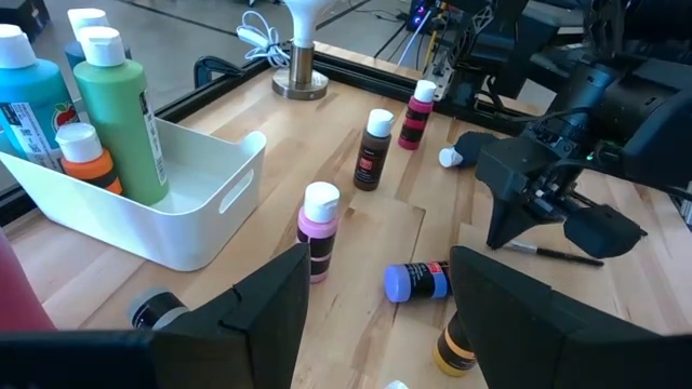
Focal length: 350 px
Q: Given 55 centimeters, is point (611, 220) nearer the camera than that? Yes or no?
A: Yes
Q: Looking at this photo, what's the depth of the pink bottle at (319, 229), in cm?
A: The pink bottle at (319, 229) sits about 28 centimeters away.
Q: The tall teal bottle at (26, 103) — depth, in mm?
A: Estimated at 256 millimeters.
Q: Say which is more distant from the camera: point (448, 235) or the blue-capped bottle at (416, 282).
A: point (448, 235)
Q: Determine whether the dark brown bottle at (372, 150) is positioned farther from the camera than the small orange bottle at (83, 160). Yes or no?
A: Yes
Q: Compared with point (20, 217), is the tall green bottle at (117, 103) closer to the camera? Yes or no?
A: Yes
